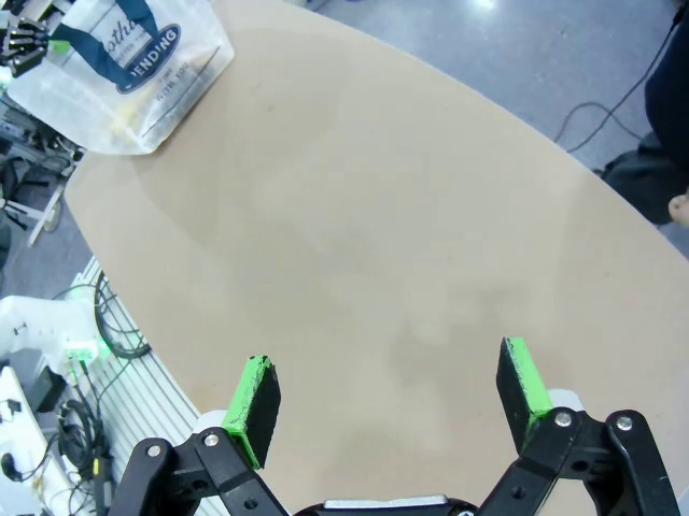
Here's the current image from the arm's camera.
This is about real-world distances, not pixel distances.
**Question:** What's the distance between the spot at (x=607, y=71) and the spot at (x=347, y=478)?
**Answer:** Approx. 151.0 centimeters.

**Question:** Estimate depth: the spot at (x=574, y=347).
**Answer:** Approx. 30.8 centimeters.

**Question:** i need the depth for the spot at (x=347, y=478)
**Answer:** Approx. 35.5 centimeters.

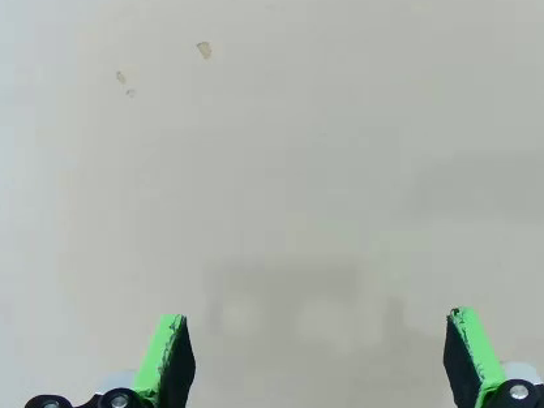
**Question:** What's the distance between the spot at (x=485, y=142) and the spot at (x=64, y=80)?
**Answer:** Approx. 28.3 centimeters.

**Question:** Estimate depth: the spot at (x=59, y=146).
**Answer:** Approx. 30.5 centimeters.

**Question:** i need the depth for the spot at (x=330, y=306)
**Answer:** Approx. 25.4 centimeters.

